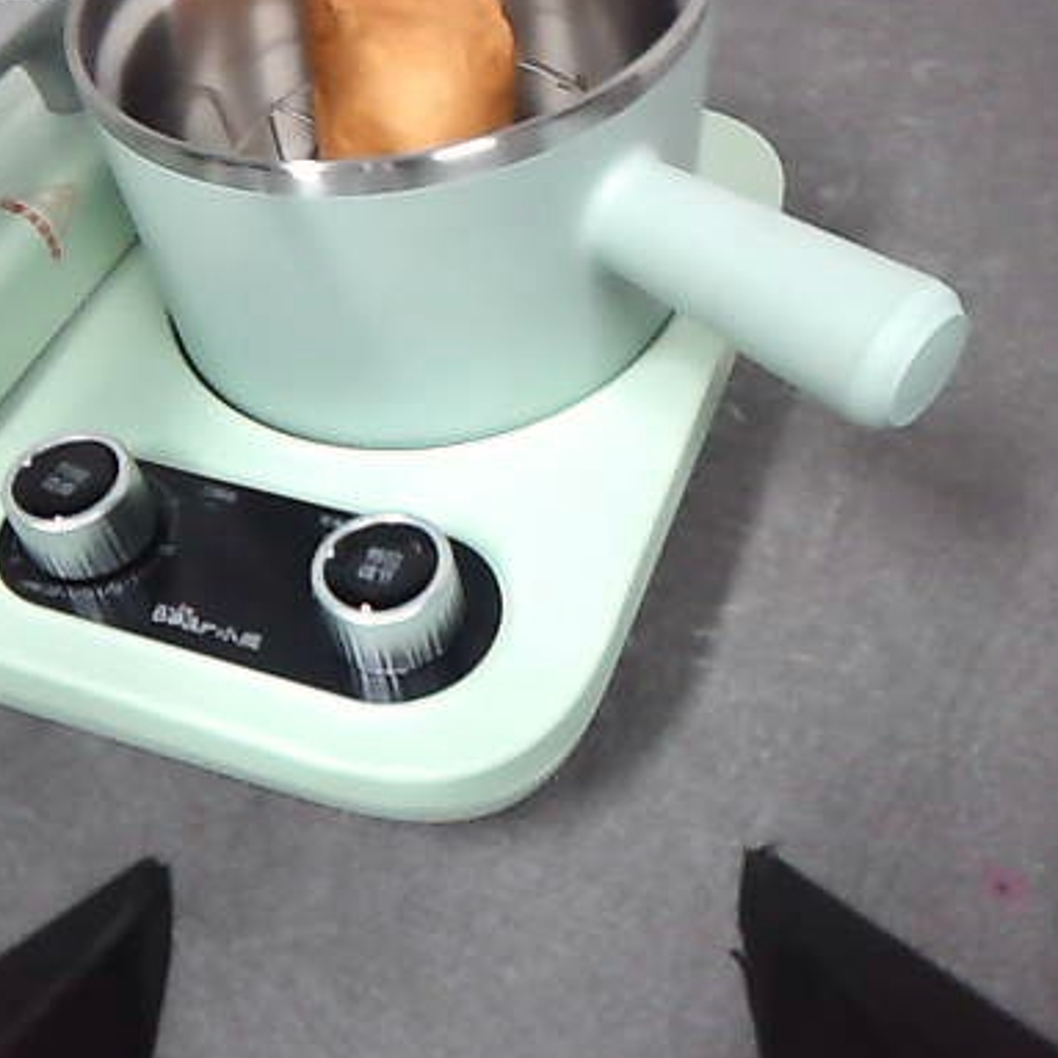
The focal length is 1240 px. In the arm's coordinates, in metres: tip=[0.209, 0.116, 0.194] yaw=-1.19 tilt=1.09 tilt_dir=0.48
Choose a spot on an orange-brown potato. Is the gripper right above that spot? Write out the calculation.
Orange-brown potato: at (404, 42)
Going straight down, the gripper lands: below the image
Offset right in the image ~ -0.017 m
Offset up in the image ~ 0.233 m
Image right, in the arm's axes = (cos(yaw), sin(yaw)) = (cos(-1.19), sin(-1.19)) = (0.372, -0.928)
Image up, in the arm's axes = (-sin(yaw), cos(yaw)) = (0.928, 0.372)
Move = offset right * image right + offset up * image up = -0.017 * (0.372, -0.928) + 0.233 * (0.928, 0.372) = (0.210, 0.102) m
Target = tip + move = (0.209, 0.116) + (0.210, 0.102) = (0.419, 0.218) m
Length of the move = sqrt(0.210**2 + 0.102**2) = 0.233 m
Lined up (within 0.02 m)? 0.233 >= 0.02, so no
